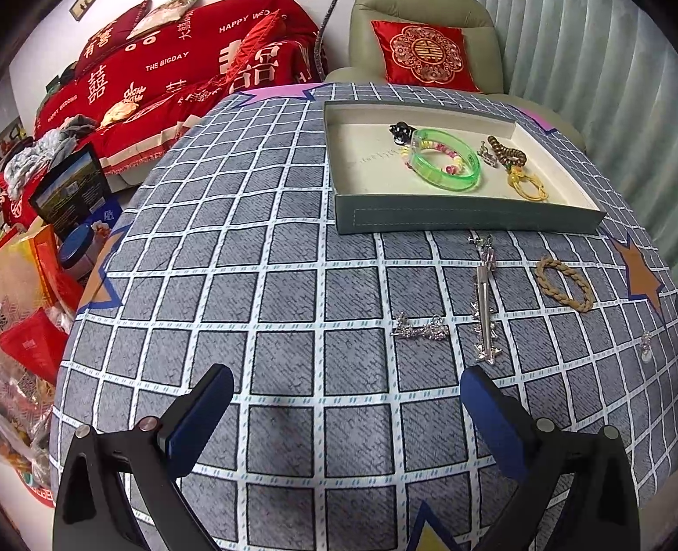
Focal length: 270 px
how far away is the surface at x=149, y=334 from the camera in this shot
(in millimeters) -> 147
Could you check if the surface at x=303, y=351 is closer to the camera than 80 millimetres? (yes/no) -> No.
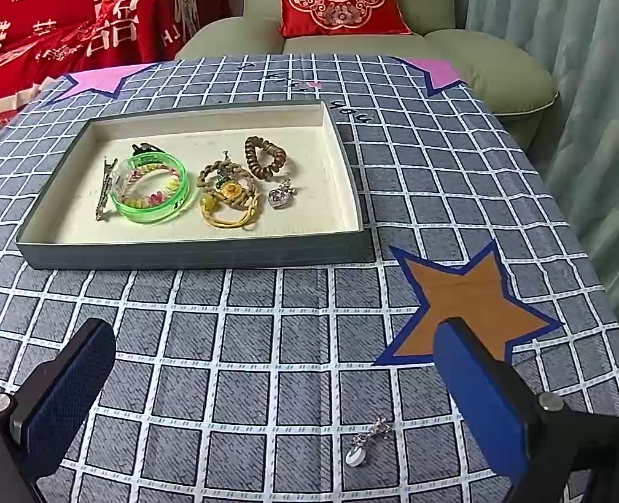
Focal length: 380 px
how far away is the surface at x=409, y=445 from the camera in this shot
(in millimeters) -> 206
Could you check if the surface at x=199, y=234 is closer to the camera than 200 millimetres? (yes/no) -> No.
